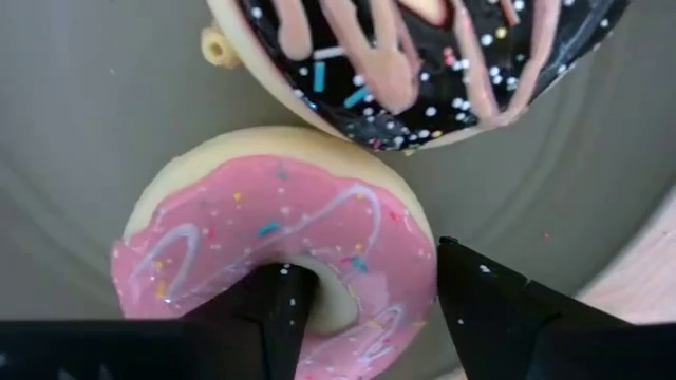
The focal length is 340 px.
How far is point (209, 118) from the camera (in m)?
0.091
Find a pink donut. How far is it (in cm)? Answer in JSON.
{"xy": [274, 248], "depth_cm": 7.8}
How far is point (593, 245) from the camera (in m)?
0.120
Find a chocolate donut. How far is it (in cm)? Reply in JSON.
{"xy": [424, 63], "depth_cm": 5.6}
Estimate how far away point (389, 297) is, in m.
0.087
